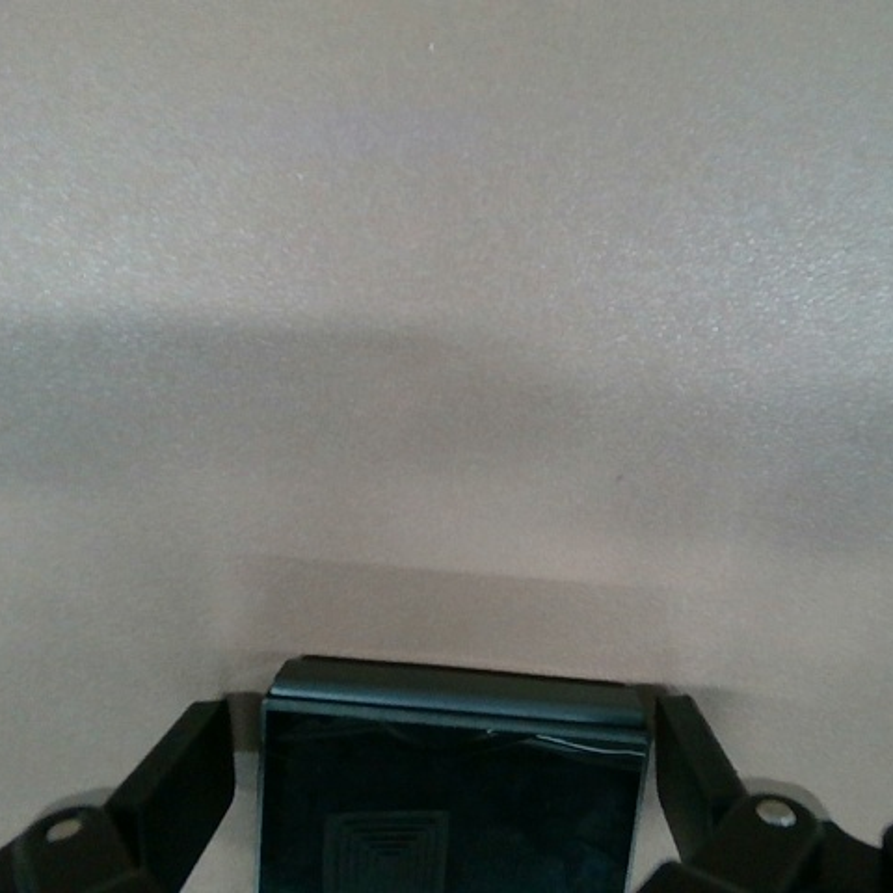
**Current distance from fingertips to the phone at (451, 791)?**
Something like 3.2 cm.

